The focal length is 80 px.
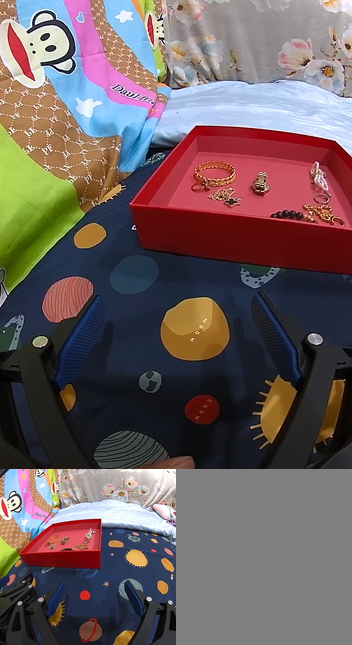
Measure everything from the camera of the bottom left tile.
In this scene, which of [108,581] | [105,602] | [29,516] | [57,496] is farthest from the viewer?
[57,496]

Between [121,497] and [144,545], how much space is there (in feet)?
3.144

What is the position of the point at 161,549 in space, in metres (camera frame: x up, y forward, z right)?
(0.032, 0.218, 0.265)

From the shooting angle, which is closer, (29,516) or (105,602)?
(105,602)

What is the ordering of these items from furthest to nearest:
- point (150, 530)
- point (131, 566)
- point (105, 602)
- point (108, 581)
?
1. point (150, 530)
2. point (131, 566)
3. point (108, 581)
4. point (105, 602)

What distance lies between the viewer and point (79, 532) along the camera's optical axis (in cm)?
34.5

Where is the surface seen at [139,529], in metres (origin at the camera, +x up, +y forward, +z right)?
(0.130, 0.324, 0.235)

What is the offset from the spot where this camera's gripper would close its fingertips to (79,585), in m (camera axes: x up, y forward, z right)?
(-0.014, 0.030, -0.029)

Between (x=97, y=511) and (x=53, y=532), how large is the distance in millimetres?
349

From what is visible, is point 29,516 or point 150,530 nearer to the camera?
point 150,530

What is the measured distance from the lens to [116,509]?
0.622 meters

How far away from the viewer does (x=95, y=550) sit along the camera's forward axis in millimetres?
152

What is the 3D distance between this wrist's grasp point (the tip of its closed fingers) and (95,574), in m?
0.045

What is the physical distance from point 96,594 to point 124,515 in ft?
1.611

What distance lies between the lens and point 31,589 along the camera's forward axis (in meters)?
0.086

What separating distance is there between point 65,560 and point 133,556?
0.173 metres

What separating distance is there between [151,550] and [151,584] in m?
0.138

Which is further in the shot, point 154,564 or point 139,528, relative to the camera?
point 139,528

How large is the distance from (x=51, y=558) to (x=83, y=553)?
7.7 centimetres

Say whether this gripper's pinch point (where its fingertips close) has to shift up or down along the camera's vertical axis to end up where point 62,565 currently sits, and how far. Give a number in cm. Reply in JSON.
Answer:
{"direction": "up", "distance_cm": 2.2}

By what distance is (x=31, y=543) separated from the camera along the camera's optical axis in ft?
0.800

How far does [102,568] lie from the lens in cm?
18.4

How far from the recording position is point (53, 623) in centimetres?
10.0

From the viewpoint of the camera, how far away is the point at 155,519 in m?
0.467

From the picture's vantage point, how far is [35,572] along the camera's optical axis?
0.194 m

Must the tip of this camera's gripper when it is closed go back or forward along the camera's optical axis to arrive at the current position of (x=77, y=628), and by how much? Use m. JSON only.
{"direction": "back", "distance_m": 0.033}

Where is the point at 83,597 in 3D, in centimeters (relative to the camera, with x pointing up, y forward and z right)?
(-7.2, 13.7, -0.8)
